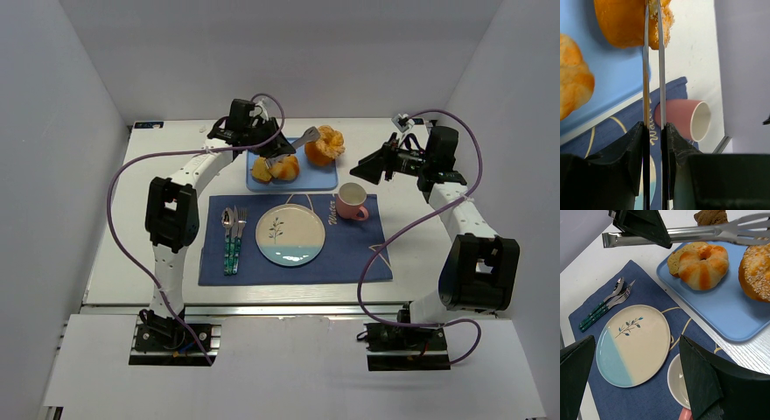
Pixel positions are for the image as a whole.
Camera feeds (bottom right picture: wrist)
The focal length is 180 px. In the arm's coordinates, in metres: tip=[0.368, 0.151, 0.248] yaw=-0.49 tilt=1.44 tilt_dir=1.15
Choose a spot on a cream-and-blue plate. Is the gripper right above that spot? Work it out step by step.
Cream-and-blue plate: pixel (635, 344)
Going straight down, the gripper lands at: (696, 384)
Offset right in the image: about -0.132 m
Offset up in the image: about 0.104 m
Image right, in the arm's axes = (cos(yaw), sin(yaw)) = (cos(-0.49), sin(-0.49)) = (0.882, -0.471)
Image up, in the arm's axes = (-sin(yaw), cos(yaw)) = (0.471, 0.882)
Move = offset right * image right + offset up * image up = -0.132 * (0.882, -0.471) + 0.104 * (0.471, 0.882) = (-0.067, 0.154) m
New position = tip + move = (0.368, 0.151) + (-0.067, 0.154) = (0.301, 0.305) m
Length of the move = sqrt((-0.067)^2 + 0.154^2) = 0.168 m
Lined up (within 0.02 m)? 0.168 >= 0.02, so no
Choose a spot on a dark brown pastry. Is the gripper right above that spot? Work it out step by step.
Dark brown pastry: pixel (711, 216)
Going straight down, the gripper lands at: (696, 384)
Offset right in the image: about 0.103 m
Offset up in the image: about 0.366 m
Image right, in the arm's axes = (cos(yaw), sin(yaw)) = (cos(-0.49), sin(-0.49)) = (0.882, -0.471)
Image up, in the arm's axes = (-sin(yaw), cos(yaw)) = (0.471, 0.882)
Move = offset right * image right + offset up * image up = 0.103 * (0.882, -0.471) + 0.366 * (0.471, 0.882) = (0.263, 0.274) m
New position = tip + move = (0.368, 0.151) + (0.263, 0.274) = (0.631, 0.425) m
Length of the move = sqrt(0.263^2 + 0.274^2) = 0.380 m
Lined up (within 0.02 m)? 0.380 >= 0.02, so no
